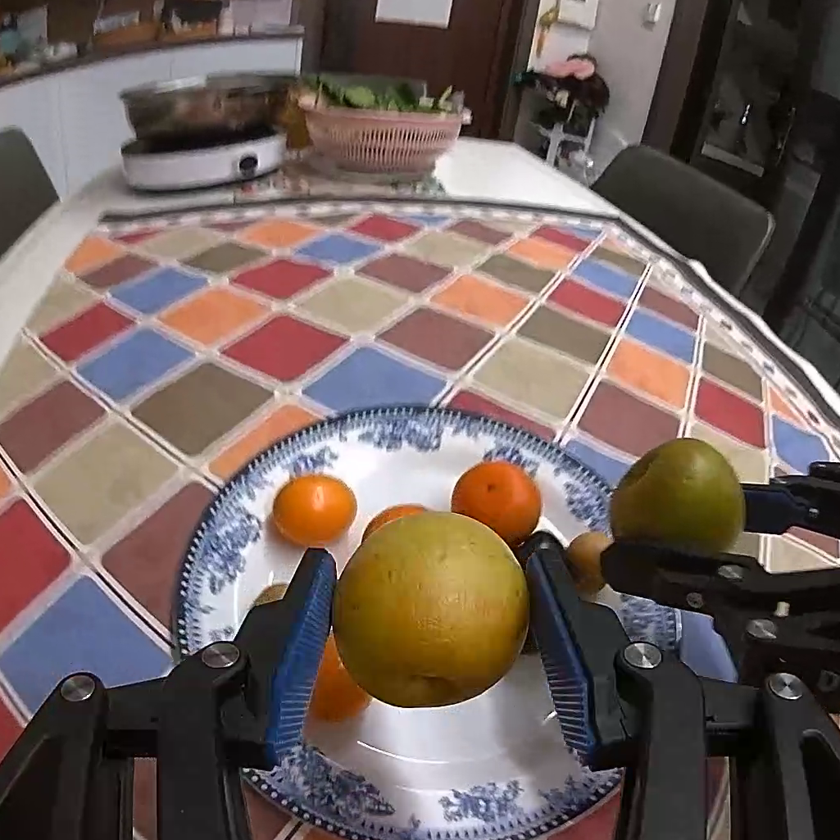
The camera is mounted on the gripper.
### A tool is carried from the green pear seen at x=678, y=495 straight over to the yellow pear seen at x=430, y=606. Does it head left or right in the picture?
left

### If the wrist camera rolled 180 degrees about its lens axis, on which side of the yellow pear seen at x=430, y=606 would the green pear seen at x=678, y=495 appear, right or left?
left

